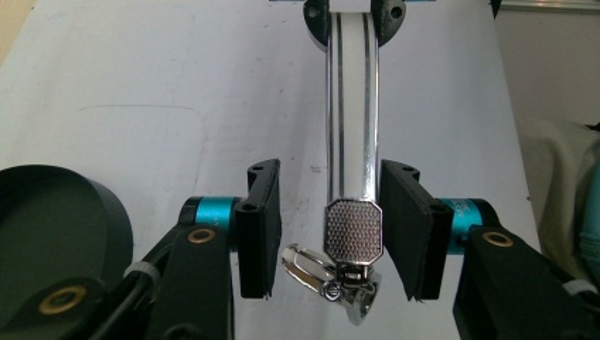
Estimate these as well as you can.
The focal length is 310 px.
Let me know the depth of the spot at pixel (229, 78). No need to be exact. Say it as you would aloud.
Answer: Two hundred ninety-four millimetres
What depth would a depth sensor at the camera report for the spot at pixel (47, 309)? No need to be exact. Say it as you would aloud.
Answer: Fifty-one millimetres
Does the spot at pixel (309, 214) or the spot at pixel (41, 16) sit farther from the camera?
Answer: The spot at pixel (41, 16)
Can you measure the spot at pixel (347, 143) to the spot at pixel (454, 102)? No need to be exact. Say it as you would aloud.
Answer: Two hundred fourteen millimetres
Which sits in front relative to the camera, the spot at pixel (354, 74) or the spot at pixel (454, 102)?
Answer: The spot at pixel (354, 74)
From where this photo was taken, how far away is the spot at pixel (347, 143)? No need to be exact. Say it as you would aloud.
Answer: Ninety-six millimetres
